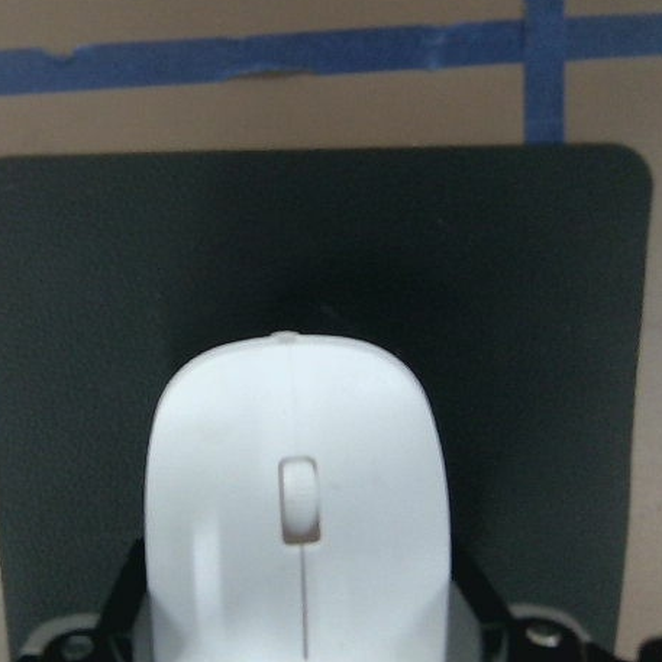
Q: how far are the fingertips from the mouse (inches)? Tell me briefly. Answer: I'd put it at 1.1 in.
